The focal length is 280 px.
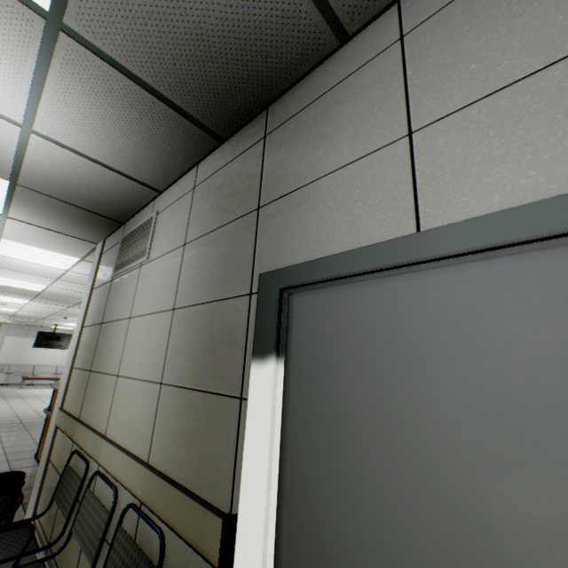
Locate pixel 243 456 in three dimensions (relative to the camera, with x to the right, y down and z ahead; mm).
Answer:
(-165, 703, 1157)

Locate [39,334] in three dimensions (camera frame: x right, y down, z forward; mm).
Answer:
(-12854, 2636, 14930)

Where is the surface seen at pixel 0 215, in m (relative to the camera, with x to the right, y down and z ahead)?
(-3.34, -0.81, 3.35)

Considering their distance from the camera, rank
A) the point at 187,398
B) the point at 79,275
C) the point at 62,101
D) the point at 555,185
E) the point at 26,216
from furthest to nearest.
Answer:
the point at 79,275 > the point at 26,216 > the point at 62,101 > the point at 187,398 > the point at 555,185

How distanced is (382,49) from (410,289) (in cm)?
109

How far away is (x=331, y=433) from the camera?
0.93m

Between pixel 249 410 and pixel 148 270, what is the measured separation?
70.2 inches

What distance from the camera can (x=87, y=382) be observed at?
289 centimetres

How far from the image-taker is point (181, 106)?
178cm

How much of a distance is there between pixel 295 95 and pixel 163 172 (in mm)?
1367

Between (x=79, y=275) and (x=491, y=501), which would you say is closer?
(x=491, y=501)

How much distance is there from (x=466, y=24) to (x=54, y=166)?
116 inches

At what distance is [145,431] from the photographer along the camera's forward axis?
5.95ft

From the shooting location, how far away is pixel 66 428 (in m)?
2.83

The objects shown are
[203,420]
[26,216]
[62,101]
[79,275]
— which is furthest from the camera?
[79,275]

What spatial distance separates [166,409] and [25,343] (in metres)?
20.8

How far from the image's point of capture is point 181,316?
1869 mm

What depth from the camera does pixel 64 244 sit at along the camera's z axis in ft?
13.5

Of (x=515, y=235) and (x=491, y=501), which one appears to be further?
(x=515, y=235)

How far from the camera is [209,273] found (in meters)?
1.76

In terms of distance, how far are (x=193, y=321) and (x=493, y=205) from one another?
5.08 feet

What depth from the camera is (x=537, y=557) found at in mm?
568

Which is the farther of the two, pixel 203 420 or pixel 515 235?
pixel 203 420
